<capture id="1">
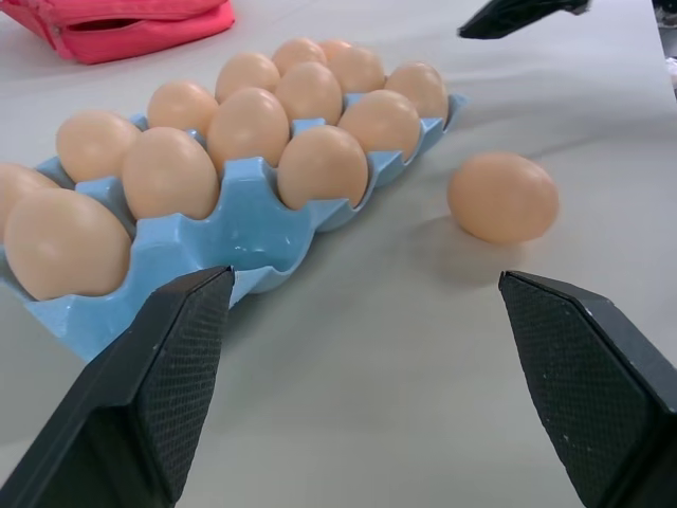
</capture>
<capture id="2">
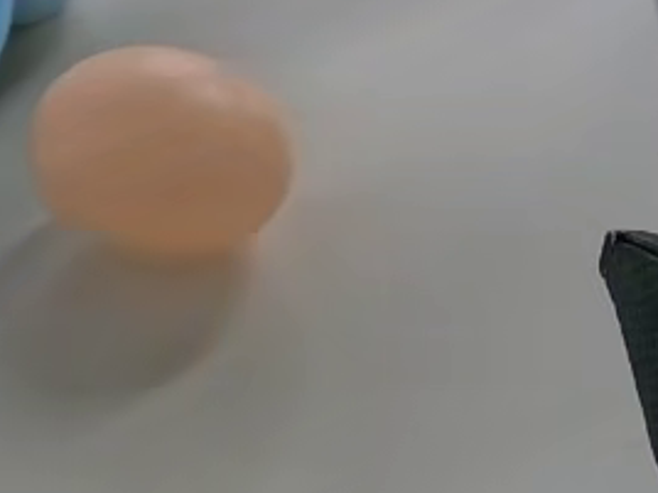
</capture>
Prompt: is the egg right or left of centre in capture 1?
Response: right

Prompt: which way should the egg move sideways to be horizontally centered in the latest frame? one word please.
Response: right

